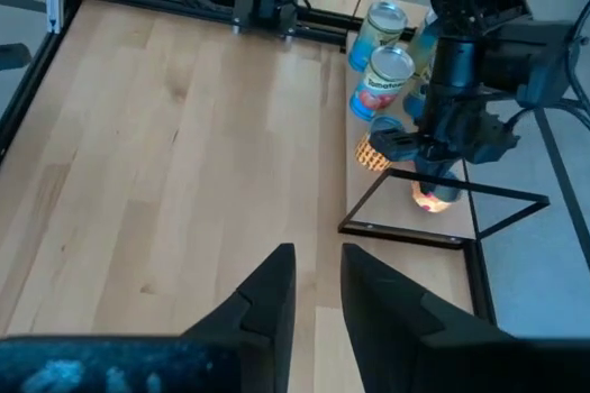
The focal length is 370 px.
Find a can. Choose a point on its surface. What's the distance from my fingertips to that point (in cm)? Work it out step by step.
Where the fingertips would meet: pixel (309, 262), depth ≈ 10.9 cm
Can: pixel (390, 69), depth ≈ 53.6 cm
Ahead = object depth - fingertip depth = 53.6 - 10.9 = 42.7 cm
Right of the fingertips ≈ 16.1 cm
Down from the fingertips ≈ -21.2 cm
Straight-line distance = sqrt(ahead^2 + right^2 + down^2) = sqrt(42.7^2 + 16.1^2 + (-21.2)^2) = 50.3 cm
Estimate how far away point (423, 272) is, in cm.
55.2
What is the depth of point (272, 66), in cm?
69.5
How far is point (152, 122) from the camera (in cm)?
59.5
